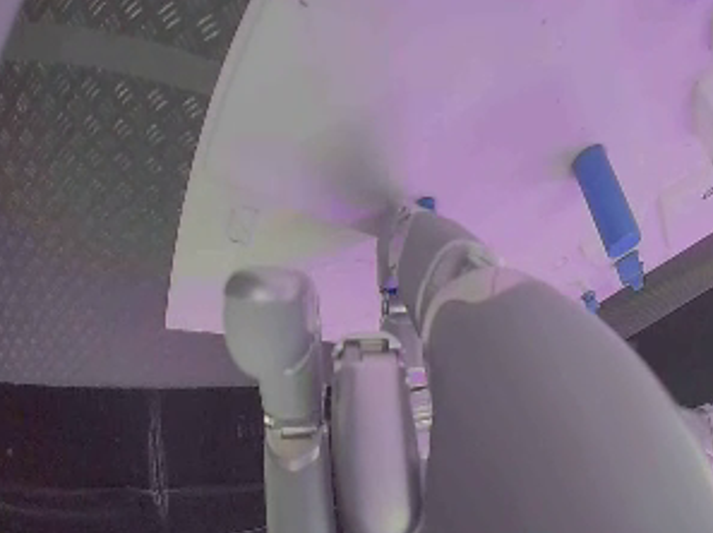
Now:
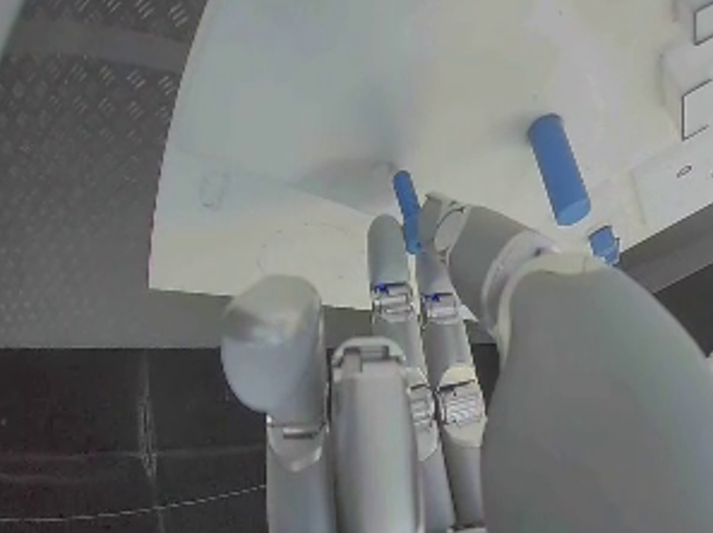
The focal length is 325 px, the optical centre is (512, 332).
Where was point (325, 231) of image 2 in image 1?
[357, 268]
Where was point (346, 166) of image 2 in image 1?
[385, 200]
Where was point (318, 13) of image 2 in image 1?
[367, 33]
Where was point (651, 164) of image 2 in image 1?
[679, 189]
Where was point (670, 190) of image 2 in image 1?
[694, 213]
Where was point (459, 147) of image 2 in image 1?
[501, 180]
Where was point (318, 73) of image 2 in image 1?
[363, 99]
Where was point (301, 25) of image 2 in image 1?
[348, 46]
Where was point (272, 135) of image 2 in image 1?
[309, 166]
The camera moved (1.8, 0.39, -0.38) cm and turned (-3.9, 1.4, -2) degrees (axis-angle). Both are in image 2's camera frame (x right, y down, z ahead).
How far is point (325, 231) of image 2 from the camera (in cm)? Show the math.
In image 1: (357, 268)
Lens distortion: too large to triangulate
Depth ≈ 15.4 cm
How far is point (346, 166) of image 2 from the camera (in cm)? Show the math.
In image 1: (385, 200)
Lens distortion: too large to triangulate
Depth ≈ 12.4 cm
